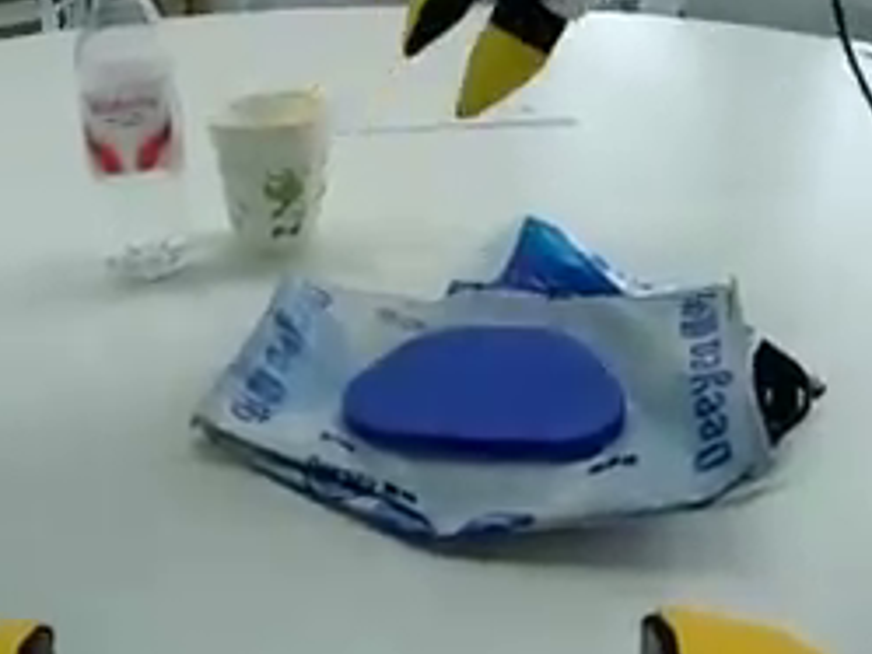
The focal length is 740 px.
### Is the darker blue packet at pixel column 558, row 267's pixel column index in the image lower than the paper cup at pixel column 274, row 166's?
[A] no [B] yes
A

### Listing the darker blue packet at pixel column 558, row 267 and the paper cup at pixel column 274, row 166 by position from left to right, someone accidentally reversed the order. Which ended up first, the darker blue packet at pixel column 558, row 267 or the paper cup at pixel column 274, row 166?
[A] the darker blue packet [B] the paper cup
A

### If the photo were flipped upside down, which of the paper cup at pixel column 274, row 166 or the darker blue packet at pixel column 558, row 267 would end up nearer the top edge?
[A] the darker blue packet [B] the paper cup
A

